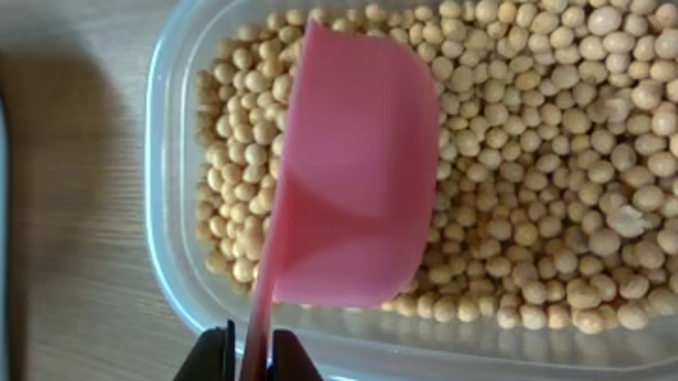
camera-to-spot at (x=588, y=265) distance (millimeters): 168
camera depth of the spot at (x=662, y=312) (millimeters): 157
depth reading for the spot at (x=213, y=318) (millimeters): 174
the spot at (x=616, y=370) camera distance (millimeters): 139
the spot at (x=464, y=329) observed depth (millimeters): 171
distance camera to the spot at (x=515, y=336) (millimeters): 167
